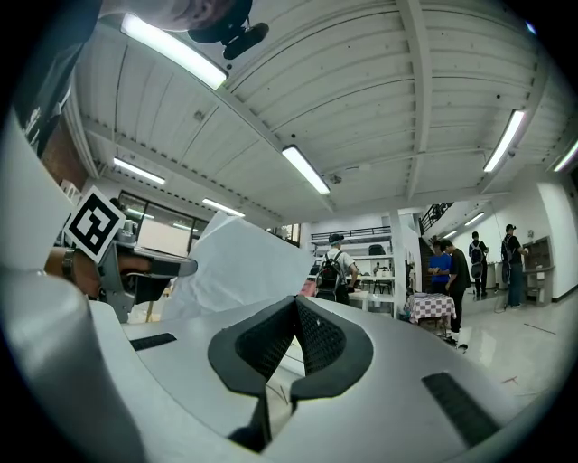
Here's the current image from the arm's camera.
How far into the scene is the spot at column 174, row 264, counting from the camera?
0.16 meters
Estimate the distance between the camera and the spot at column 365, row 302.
1.92 meters
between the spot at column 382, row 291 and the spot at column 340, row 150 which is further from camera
the spot at column 382, row 291
